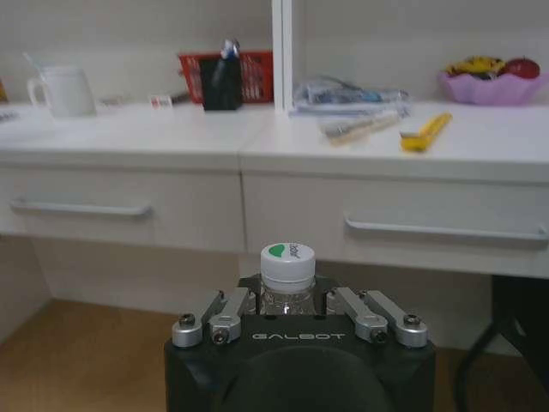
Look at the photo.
Between the mug at [61, 90] and the spot at [123, 319], the more distant from the lens is the spot at [123, 319].
The red basket at [256, 77] lies at roughly 79.7 cm from the camera.
Of the two, the spot at [193, 207] and the spot at [125, 54], the one nearest the camera is the spot at [193, 207].
The camera sees the spot at [419, 179] at a depth of 39.0 cm.
The distance between the lens and the spot at [258, 17] is 87.2 cm.
The spot at [342, 74] lies at roughly 86.8 cm from the camera.
By my estimate, the spot at [160, 69] is 98.4 cm from the camera.
The Euclidean distance from the spot at [342, 74] to the red basket at [256, 77] measures 23.6 cm.
